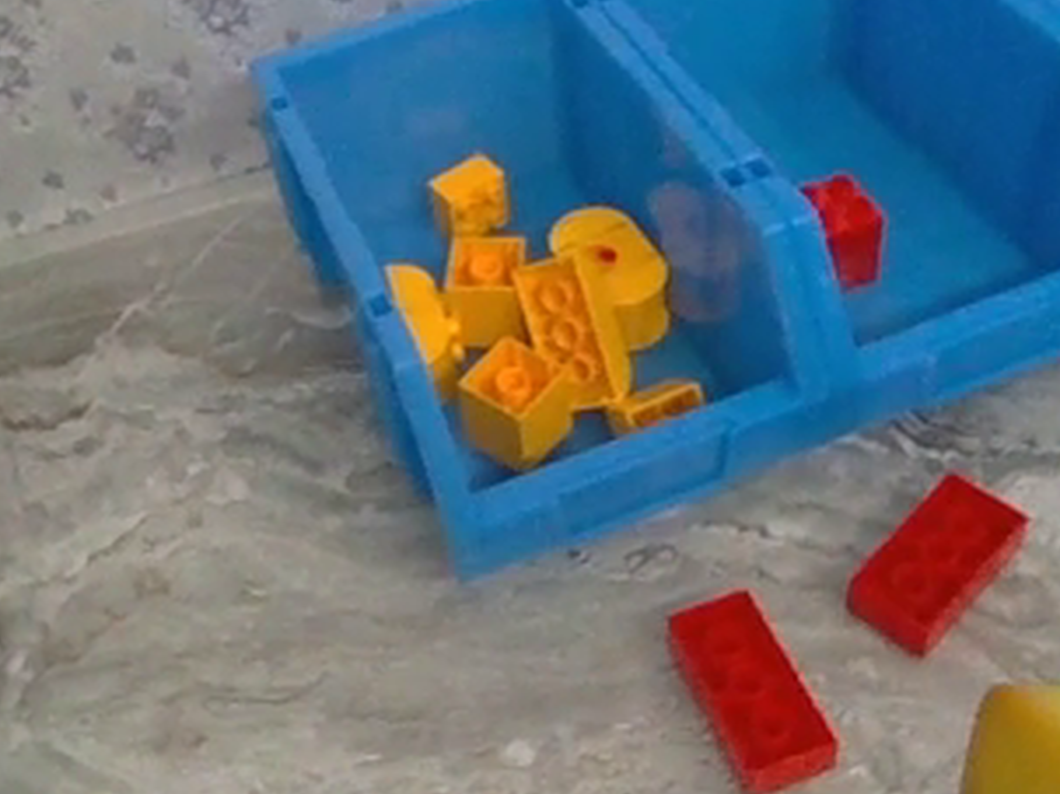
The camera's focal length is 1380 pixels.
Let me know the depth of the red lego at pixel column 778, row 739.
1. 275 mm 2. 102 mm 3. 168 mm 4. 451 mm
4
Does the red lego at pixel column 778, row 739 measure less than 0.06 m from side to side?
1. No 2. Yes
2
